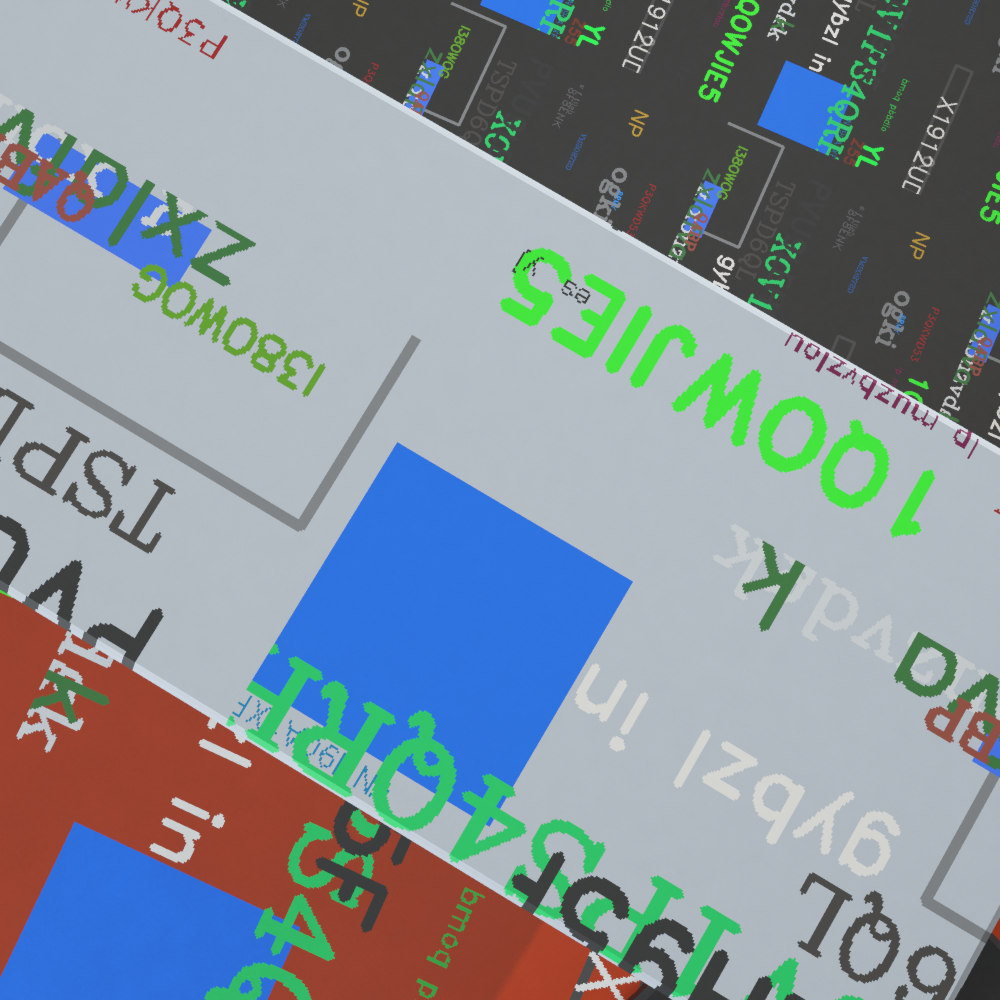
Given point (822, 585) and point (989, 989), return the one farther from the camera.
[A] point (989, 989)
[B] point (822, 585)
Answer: [A]
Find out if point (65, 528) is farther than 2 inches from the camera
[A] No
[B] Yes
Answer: [B]
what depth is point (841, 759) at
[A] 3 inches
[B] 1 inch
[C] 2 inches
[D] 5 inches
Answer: [D]
